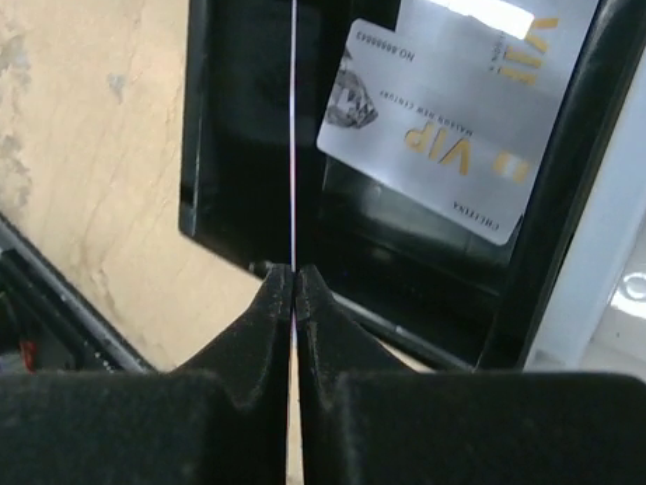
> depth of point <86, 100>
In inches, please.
The camera sees point <86, 100> at a depth of 13.2 in.
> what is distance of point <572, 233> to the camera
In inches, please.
The camera's distance to point <572, 233> comes out to 4.7 in.
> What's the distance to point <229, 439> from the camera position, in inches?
Relative to the camera, point <229, 439> sits at a depth of 1.7 in.
